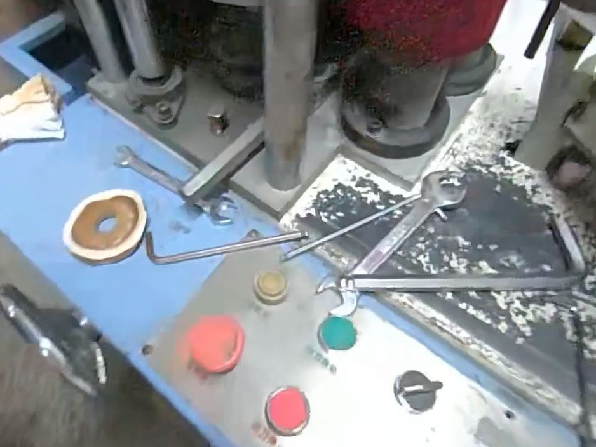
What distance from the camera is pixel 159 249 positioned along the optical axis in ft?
1.27

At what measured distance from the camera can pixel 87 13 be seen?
0.39 meters

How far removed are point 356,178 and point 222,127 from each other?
0.14 metres

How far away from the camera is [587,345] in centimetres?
36.3

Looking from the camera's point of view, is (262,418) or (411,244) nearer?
(262,418)

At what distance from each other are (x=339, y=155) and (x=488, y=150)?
0.504ft

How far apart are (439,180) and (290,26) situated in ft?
0.66

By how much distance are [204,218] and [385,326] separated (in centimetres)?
18.0

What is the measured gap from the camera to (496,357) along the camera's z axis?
357 millimetres

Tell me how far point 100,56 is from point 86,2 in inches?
2.79

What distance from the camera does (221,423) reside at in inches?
12.75

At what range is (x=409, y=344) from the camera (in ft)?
1.19

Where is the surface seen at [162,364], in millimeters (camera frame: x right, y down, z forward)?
(-104, 105, 338)

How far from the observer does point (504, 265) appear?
0.39 m

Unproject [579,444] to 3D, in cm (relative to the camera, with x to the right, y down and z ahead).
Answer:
(18.9, 14.7, 33.3)

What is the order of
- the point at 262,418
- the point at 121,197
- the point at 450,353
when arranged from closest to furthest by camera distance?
the point at 262,418 < the point at 450,353 < the point at 121,197

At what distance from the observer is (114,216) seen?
389 mm

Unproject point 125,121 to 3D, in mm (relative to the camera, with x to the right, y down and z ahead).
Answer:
(-192, -114, 457)

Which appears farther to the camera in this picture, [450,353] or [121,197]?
[121,197]

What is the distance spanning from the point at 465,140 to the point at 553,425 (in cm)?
25.7

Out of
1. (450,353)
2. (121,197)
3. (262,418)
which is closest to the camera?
(262,418)

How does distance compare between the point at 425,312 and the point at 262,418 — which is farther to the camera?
the point at 425,312

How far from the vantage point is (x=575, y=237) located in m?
0.41
